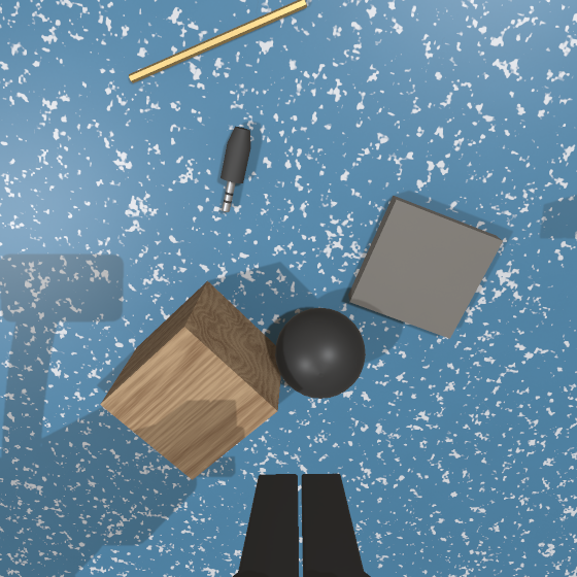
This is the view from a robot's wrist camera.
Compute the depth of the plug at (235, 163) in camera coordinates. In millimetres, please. Looking through the camera, the plug at (235, 163) is about 222mm away.
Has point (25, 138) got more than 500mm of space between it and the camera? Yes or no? No.
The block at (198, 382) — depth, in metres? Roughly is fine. The block at (198, 382) has a depth from the camera of 0.21m.
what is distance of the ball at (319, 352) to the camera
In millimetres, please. The range from the camera to the ball at (319, 352) is 221mm.
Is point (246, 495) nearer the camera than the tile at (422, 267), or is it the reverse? Comparing point (246, 495) with the tile at (422, 267), the nearer to the camera is the tile at (422, 267).
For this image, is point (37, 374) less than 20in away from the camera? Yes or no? Yes.
